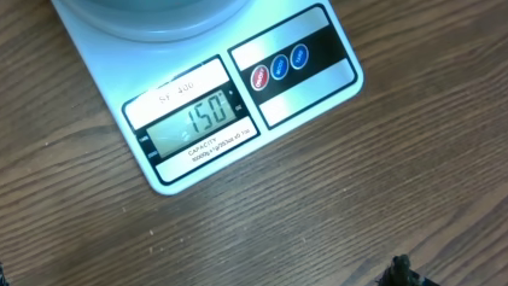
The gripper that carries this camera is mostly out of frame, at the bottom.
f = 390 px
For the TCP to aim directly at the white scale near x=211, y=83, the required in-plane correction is 0.9 centimetres right and 0.2 centimetres up.
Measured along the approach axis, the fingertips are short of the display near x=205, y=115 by 15.2 centimetres.
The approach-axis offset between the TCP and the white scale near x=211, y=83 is 15.9 centimetres.
